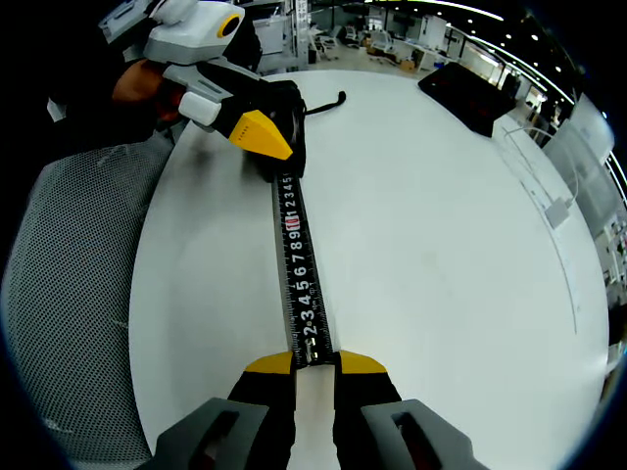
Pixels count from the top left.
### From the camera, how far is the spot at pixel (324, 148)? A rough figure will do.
Approx. 22 cm

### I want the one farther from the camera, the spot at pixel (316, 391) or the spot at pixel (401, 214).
The spot at pixel (401, 214)

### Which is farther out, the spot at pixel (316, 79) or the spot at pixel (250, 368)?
The spot at pixel (316, 79)

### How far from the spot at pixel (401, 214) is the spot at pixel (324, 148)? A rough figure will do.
Approx. 11 cm

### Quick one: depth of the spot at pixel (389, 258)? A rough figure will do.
Approx. 15 cm

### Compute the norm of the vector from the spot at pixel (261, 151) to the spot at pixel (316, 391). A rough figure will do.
Approx. 18 cm

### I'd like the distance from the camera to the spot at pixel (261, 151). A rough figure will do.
Approx. 15 cm

